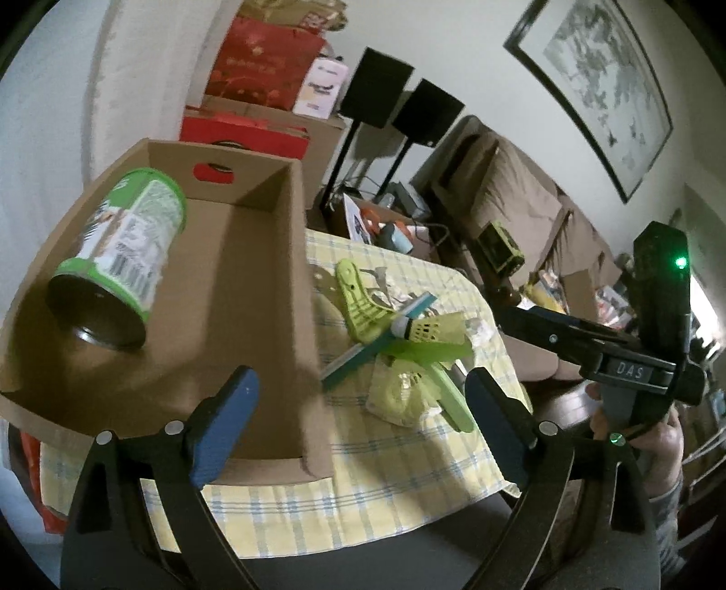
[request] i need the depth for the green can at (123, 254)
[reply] 0.142 metres
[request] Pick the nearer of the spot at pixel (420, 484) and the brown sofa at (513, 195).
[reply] the spot at pixel (420, 484)
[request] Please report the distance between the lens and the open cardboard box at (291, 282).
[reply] 0.197 metres
